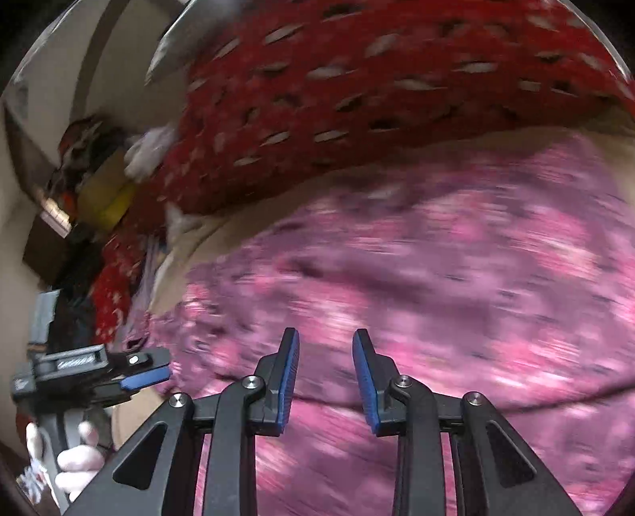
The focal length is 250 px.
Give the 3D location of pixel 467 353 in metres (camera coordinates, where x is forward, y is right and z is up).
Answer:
(0.111, 0.084, -0.052)

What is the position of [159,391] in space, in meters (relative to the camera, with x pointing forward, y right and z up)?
(0.251, -0.222, -0.181)

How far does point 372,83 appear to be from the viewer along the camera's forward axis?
0.764 ft

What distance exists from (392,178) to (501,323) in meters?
0.158

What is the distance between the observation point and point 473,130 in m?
0.237

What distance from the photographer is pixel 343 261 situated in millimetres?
198

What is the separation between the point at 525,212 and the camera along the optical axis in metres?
0.129

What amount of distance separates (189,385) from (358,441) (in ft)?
0.644

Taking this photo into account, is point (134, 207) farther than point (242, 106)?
Yes

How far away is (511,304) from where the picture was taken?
109 millimetres

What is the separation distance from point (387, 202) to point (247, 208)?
293 mm

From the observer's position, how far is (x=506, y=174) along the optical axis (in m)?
0.151

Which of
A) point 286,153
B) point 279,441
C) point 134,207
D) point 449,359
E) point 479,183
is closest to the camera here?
point 449,359

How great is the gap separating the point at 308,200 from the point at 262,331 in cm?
15.6

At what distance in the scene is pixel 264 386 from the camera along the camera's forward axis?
73 mm

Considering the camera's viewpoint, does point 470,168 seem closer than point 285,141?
Yes

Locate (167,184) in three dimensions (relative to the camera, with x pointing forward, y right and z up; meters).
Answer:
(0.474, -0.345, 0.173)

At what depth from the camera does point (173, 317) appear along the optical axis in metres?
0.309

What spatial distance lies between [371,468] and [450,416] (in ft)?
0.258

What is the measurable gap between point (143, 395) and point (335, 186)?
16.75 inches

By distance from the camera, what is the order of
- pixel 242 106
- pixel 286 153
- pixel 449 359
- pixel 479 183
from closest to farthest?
pixel 449 359, pixel 479 183, pixel 242 106, pixel 286 153

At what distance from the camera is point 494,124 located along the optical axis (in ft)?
0.709

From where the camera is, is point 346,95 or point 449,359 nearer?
point 449,359
